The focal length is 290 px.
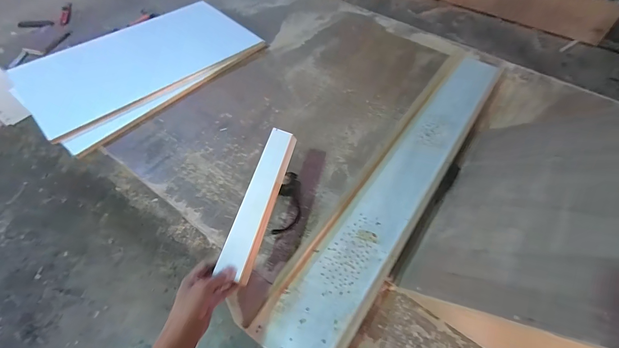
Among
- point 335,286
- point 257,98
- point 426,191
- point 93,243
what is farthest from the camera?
point 93,243

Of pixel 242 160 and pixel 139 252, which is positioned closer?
pixel 242 160

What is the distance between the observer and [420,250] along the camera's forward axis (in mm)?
675

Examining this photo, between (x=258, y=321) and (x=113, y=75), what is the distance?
124.7 centimetres

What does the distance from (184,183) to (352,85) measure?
648mm

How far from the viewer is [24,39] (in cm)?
110.8

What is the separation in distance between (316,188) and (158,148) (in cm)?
48.0

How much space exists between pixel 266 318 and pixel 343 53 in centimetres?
95.8

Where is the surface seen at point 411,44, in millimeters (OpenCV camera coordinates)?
(409, -520, 1178)

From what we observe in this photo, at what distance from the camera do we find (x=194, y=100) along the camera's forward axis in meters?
0.97

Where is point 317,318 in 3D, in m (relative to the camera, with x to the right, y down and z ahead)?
(0.017, 0.294, 0.596)

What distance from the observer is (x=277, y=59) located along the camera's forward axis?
3.646ft

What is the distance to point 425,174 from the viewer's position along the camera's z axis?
79.2 centimetres

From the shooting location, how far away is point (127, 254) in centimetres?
146.6

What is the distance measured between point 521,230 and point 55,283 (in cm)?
182.7

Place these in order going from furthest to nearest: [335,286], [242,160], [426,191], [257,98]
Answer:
[257,98], [242,160], [426,191], [335,286]

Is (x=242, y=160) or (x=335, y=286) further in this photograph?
(x=242, y=160)

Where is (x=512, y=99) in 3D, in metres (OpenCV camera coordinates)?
(0.721, -0.265, 1.045)

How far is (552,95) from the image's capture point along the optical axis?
1008 mm

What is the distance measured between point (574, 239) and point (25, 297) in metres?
1.99

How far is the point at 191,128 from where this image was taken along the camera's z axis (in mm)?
895

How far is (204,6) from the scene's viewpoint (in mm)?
1322
